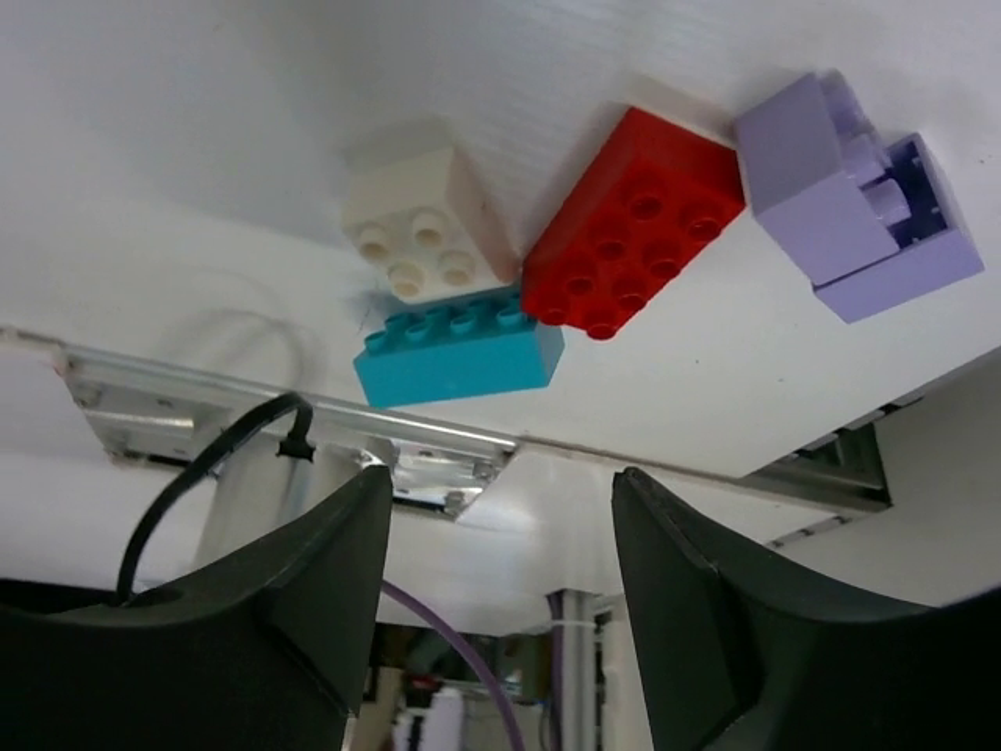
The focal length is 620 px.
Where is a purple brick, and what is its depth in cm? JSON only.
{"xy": [853, 194], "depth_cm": 12.3}
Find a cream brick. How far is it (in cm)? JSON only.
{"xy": [426, 219], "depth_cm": 15.1}
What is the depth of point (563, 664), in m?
0.547
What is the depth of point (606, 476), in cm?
32.6
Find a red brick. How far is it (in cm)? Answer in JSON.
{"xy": [634, 219], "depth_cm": 14.4}
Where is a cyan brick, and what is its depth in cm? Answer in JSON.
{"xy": [457, 348], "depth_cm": 18.9}
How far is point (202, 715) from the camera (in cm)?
5.8
